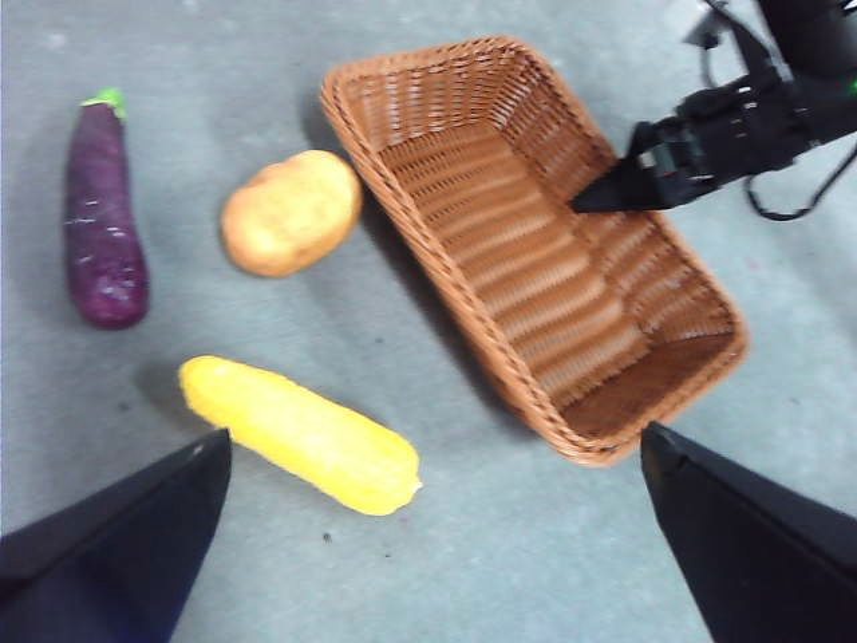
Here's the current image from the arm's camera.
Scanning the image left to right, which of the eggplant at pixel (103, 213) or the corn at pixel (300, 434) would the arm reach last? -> the corn
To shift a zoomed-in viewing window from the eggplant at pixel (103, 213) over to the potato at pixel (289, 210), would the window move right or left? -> right
